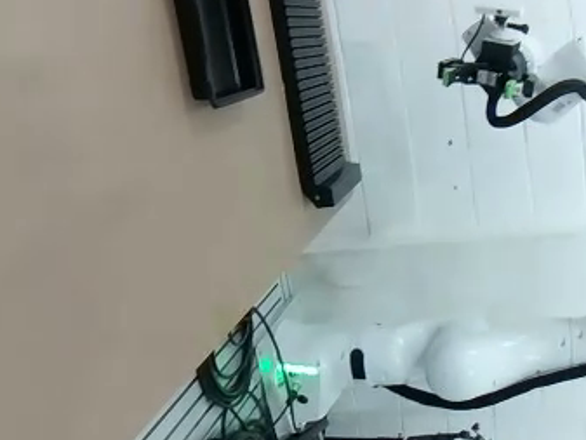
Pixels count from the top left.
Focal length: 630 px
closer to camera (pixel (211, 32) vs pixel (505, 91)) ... pixel (211, 32)
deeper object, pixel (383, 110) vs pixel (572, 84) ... pixel (383, 110)
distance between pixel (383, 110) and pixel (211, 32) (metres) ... 1.482
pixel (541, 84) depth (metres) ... 0.987
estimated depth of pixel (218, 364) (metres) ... 0.949
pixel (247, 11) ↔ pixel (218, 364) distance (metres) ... 0.524
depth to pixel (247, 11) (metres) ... 0.741
